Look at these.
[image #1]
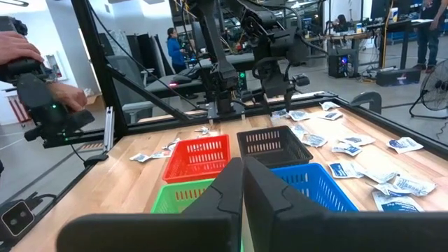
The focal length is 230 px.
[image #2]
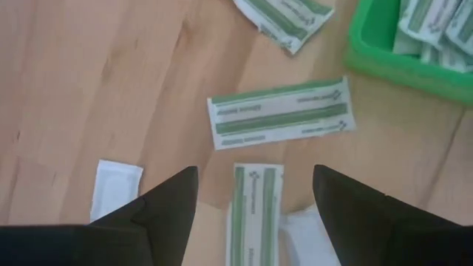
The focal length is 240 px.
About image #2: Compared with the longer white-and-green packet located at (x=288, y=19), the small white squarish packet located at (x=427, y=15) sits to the right in the photo.
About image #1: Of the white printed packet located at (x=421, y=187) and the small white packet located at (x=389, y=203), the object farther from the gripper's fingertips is the white printed packet.
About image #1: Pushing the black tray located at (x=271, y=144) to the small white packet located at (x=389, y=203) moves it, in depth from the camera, closer
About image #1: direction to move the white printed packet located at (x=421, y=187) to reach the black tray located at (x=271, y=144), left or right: left
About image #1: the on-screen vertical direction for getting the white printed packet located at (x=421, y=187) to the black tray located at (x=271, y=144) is up
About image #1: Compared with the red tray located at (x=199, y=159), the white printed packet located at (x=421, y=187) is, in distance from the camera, closer.
